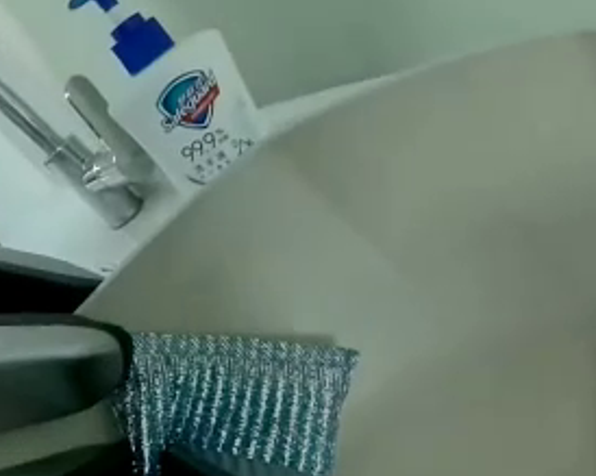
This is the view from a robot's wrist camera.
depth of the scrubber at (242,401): 104 mm
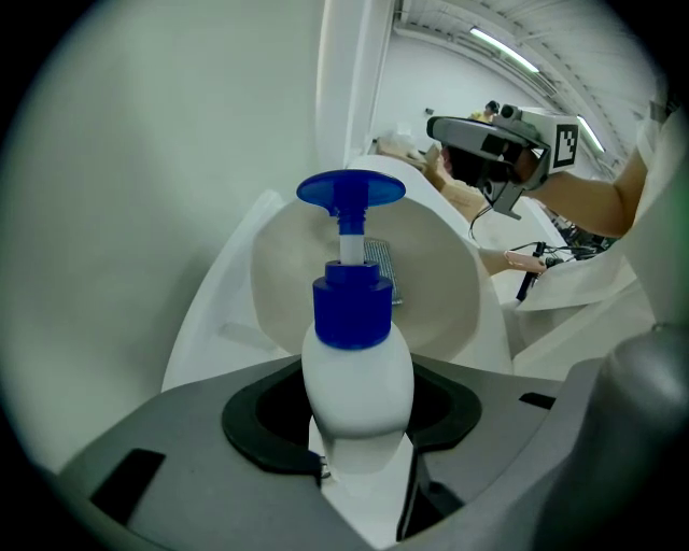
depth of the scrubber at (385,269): 282 mm
